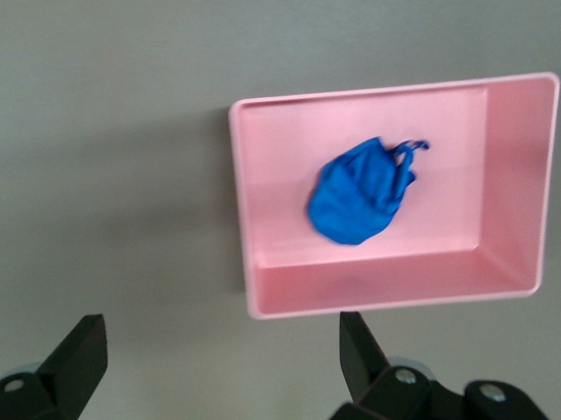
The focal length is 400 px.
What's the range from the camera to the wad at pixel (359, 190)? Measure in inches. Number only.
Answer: 19.0
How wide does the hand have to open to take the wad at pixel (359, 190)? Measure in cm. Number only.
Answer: 9.7
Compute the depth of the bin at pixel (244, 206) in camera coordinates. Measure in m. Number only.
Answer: 0.421
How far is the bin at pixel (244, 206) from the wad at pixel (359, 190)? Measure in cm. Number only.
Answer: 15.5
